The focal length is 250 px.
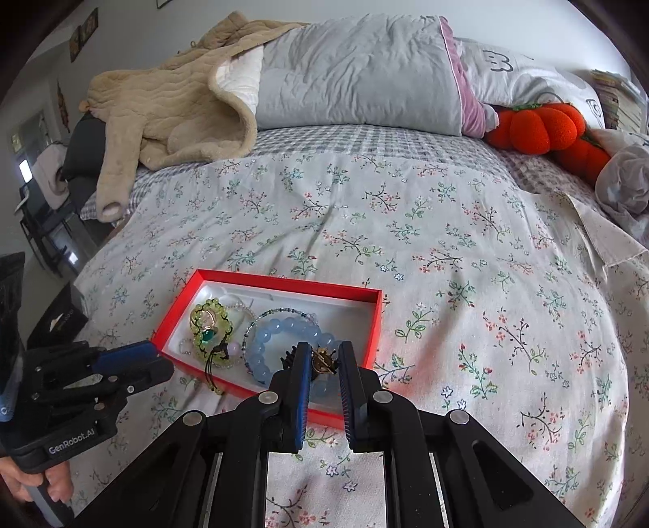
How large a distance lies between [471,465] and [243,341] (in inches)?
6.53

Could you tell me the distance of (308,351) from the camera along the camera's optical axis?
11.1cm

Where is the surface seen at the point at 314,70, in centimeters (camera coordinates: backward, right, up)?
(-49.8, -2.9, 59.3)

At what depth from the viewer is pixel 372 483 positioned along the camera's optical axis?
0.441 feet

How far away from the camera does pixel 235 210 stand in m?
0.412

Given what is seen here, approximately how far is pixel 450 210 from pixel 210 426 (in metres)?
0.370

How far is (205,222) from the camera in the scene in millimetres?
391

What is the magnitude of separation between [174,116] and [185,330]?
900 millimetres

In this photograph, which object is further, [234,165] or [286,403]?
[234,165]

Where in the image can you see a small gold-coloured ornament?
(323,360)

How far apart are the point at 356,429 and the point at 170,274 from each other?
0.333 m

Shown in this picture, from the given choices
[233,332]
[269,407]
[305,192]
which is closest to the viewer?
[269,407]

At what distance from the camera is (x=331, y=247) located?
289 mm

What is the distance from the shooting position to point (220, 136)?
0.563 m

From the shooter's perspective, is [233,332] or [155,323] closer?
[233,332]

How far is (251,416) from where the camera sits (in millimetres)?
64

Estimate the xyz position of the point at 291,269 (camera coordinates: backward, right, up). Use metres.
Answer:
(-0.271, -0.038, 0.019)

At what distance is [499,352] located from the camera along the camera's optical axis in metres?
0.180
